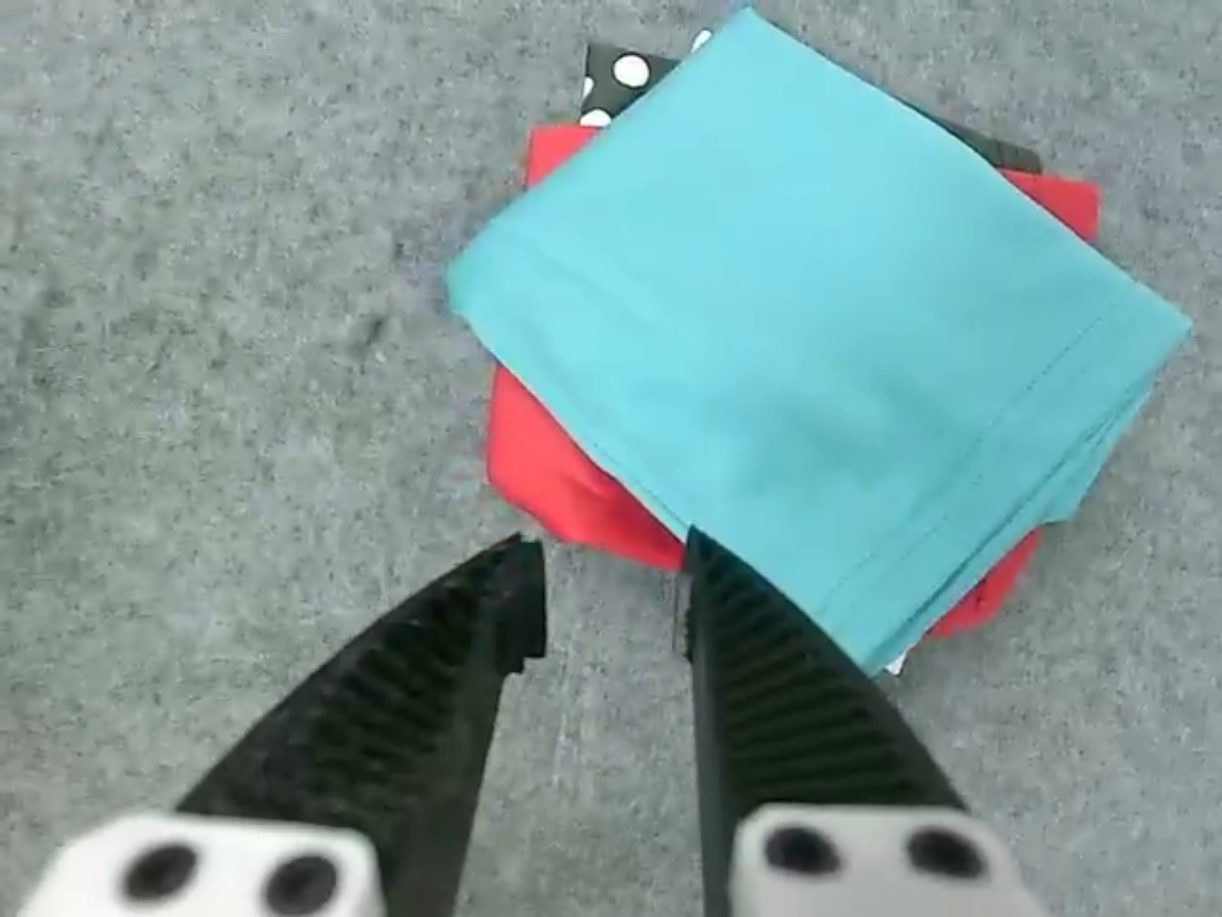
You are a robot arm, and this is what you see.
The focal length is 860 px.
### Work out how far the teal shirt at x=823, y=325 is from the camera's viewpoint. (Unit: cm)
23.9 cm

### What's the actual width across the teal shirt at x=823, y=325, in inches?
6.6 in

